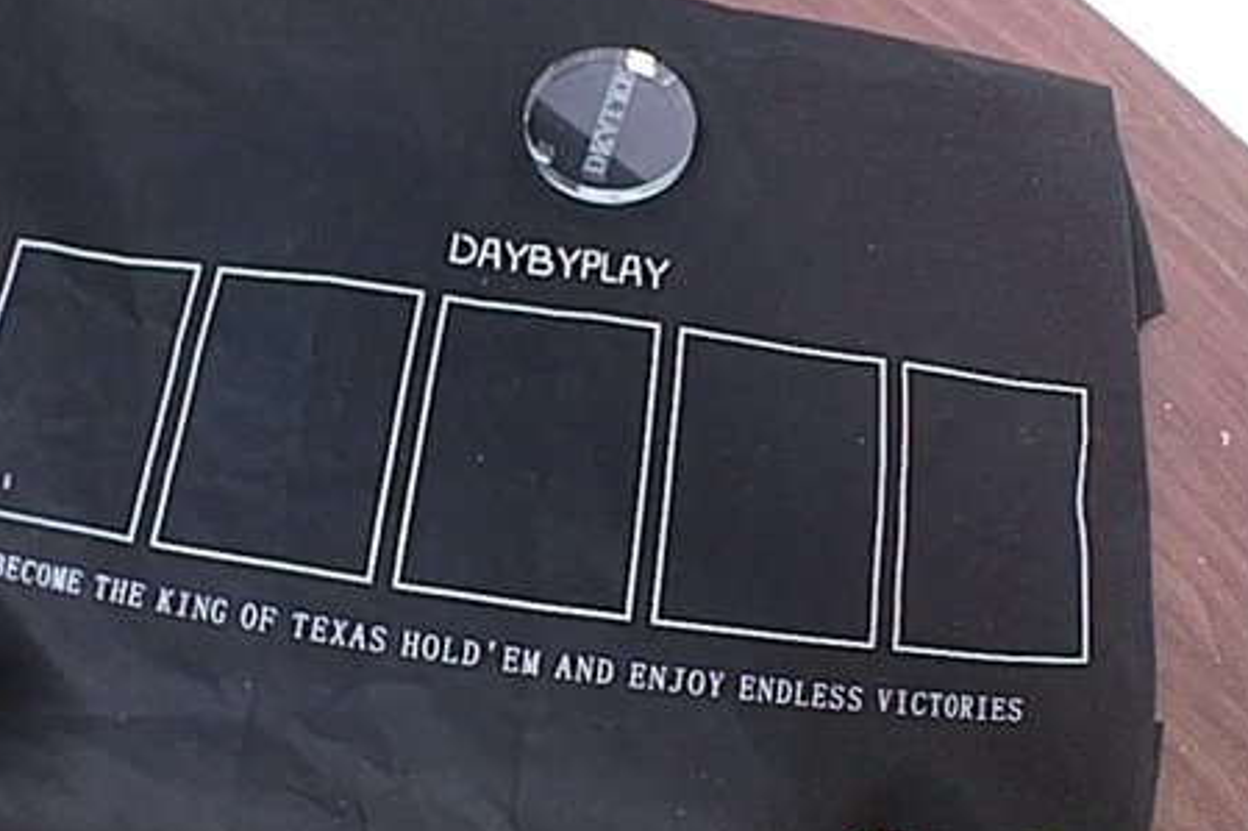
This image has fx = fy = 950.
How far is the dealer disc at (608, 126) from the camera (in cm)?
32.9
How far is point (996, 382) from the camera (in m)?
0.290
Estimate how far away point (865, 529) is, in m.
0.280
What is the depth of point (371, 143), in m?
0.316
